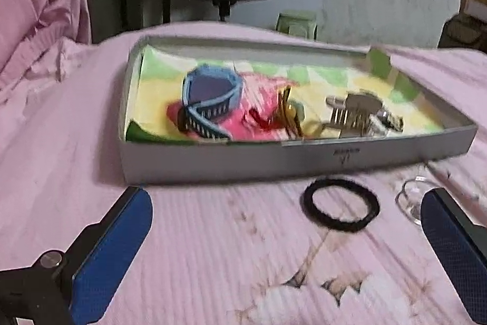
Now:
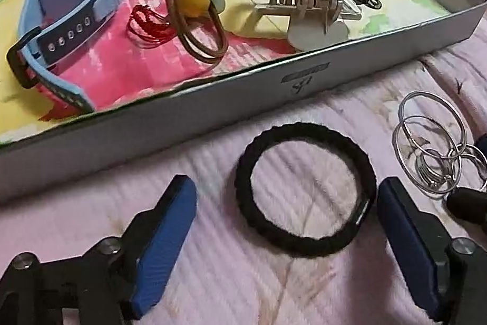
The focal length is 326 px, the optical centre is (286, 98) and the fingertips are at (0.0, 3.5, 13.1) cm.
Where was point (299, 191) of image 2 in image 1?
[336, 205]
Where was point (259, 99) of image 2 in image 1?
[319, 164]
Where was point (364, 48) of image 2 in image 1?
[384, 144]
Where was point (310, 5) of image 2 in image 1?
[353, 121]
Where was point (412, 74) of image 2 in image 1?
[416, 169]
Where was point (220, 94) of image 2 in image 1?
[301, 154]
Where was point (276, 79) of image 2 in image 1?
[331, 151]
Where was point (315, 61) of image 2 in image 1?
[354, 145]
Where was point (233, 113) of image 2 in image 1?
[304, 169]
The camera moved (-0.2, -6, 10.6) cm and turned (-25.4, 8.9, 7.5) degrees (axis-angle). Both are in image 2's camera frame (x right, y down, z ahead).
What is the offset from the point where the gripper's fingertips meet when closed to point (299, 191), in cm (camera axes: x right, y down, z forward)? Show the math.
Match in image 1: (336, 205)
Lens distortion: small
Without the rotation = (336, 205) rotated by (25.4, -8.9, -7.5) degrees = (287, 53)
Parallax in y = 53 - 191 = -138 px
Pixels from centre = 53 - 98 = -45 px
Depth = (focal length · move down - pixels from centre · move ahead) / parallax = (326 · (-6) - (-45) · 10.6) / (-138) = (-1956 - (-477)) / (-138) = -1479 / (-138) = 10.7 cm
Right of the camera = (x - centre x) · depth / focal length = (299 - 286) · 10.7 / 326 = 0.4 cm
Down from the camera = (y - centre y) · depth / focal length = (191 - 98) · 10.7 / 326 = 3.1 cm
Offset = (right, down, depth) - fingertips = (0.4, 3.1, 10.7) - (0.0, 3.5, 13.1) = (0.4, -0.4, -2.4) cm
Would the fingertips close on that exact spot? yes
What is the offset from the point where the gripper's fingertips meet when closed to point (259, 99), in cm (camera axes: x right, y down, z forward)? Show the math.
Match in image 1: (319, 164)
Lens distortion: small
Without the rotation = (319, 164) rotated by (25.4, -8.9, -7.5) degrees = (266, 16)
Parallax in y = 16 - 99 = -83 px
Pixels from centre = 16 - 98 = -82 px
Depth = (focal length · move down - pixels from centre · move ahead) / parallax = (326 · (-6) - (-82) · 10.6) / (-83) = (-1956 - (-869.2)) / (-83) = -1086.8 / (-83) = 13.1 cm
Right of the camera = (x - centre x) · depth / focal length = (259 - 286) · 13.1 / 326 = -1.1 cm
Down from the camera = (y - centre y) · depth / focal length = (99 - 98) · 13.1 / 326 = 0.0 cm
Offset = (right, down, depth) - fingertips = (-1.1, 0.0, 13.1) - (0.0, 3.5, 13.1) = (-1.1, -3.5, 0.0) cm
Would the fingertips close on that exact spot? no
